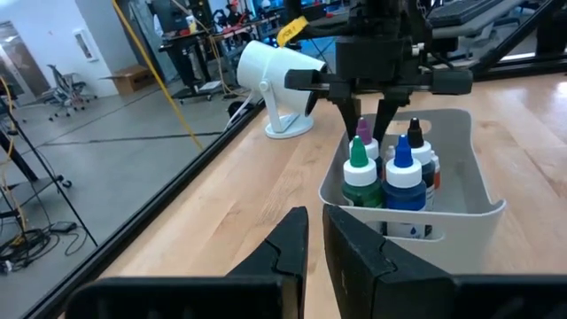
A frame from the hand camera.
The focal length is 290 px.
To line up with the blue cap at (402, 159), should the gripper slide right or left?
Right
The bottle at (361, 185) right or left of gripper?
Right
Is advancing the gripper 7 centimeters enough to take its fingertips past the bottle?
No
